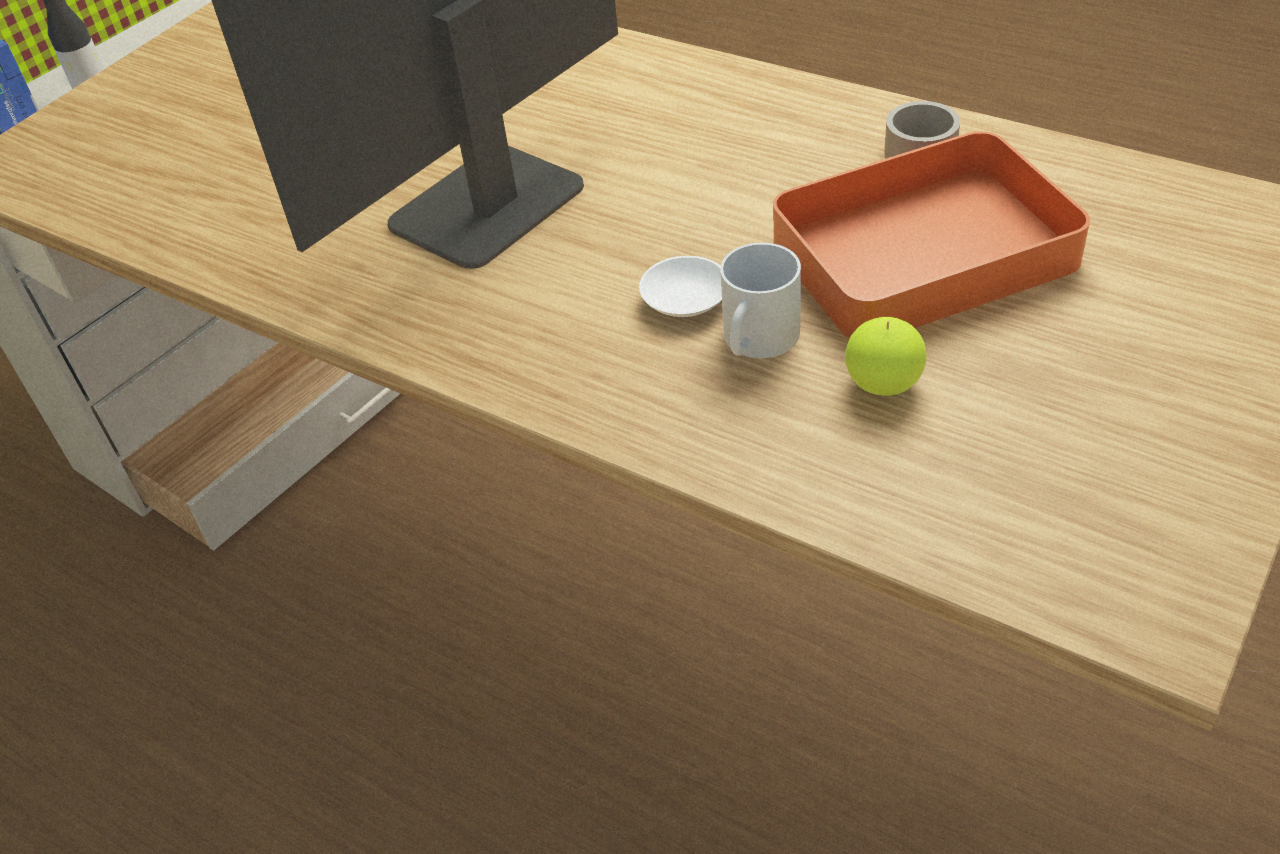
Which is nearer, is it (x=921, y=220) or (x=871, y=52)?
(x=921, y=220)

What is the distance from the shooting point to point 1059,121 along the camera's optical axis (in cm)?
320.3

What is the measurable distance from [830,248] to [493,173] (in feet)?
1.394

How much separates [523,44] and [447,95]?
133 mm

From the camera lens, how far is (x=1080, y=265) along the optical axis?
4.828 feet

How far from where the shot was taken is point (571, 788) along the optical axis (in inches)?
80.12

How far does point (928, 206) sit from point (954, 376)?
298mm

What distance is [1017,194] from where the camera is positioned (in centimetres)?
156.4

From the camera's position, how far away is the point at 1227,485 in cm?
123.3

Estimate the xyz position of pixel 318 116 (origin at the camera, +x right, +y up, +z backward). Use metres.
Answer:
(-0.343, 0.332, -1.372)

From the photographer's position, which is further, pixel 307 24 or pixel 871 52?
pixel 871 52

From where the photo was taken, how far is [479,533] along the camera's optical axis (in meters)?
2.421

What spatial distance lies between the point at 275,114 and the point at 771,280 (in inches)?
21.96

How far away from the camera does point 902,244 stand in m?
1.524

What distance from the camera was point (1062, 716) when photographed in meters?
2.051

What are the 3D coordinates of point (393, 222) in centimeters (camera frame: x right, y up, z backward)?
(-31.3, 25.9, -162.9)

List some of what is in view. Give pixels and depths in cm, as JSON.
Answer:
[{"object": "bowl", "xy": [682, 286], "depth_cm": 150.3}]

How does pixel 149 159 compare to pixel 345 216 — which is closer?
pixel 345 216
